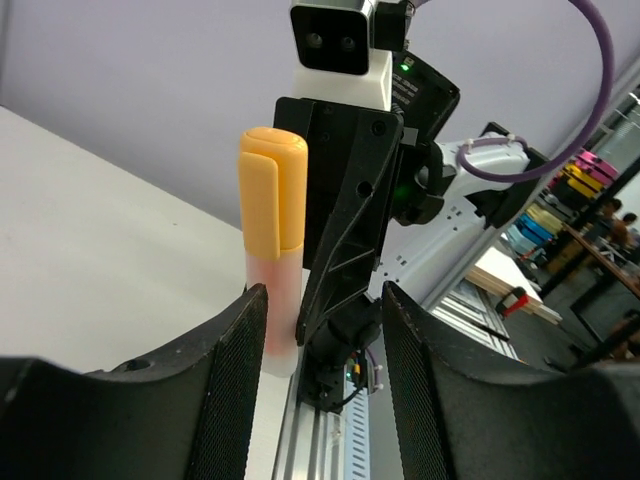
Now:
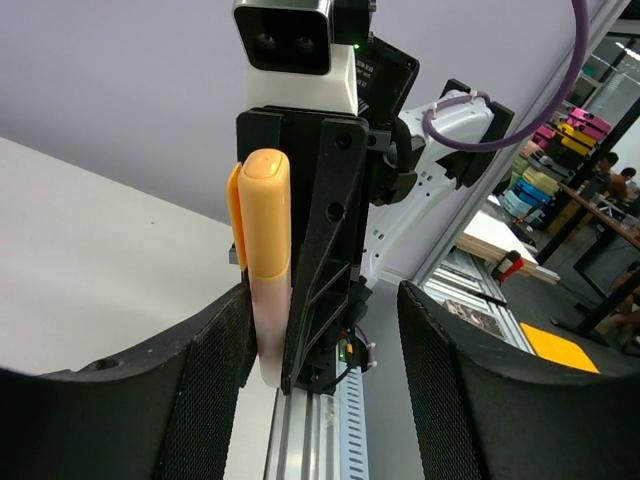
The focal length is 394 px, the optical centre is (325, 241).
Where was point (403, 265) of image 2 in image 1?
[414, 292]
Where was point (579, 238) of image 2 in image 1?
[578, 279]
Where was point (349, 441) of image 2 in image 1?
[353, 462]
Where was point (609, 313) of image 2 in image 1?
[602, 357]
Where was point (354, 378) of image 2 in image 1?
[360, 399]
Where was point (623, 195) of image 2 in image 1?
[623, 241]
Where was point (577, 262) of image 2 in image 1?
[574, 303]
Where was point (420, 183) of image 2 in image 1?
[449, 217]
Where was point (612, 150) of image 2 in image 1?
[616, 196]
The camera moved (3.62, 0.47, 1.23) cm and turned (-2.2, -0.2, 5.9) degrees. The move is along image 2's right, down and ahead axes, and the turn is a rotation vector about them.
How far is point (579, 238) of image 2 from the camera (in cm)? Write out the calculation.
Same point in image 1: (578, 279)
Lens distortion: small
With the camera's turn undone = (578, 279) rotated by (2.2, 0.2, -5.9) degrees = (581, 238)
Shift in x = 581 − 579 = 2 px, too small to triangulate
Depth ≈ 413.0 cm
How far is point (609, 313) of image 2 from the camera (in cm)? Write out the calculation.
Same point in image 1: (602, 357)
Lens distortion: small
With the camera's turn undone = (602, 357) rotated by (2.2, 0.2, -5.9) degrees = (611, 312)
Shift in x = 611 − 609 = 2 px, too small to triangulate
Depth ≈ 319.2 cm
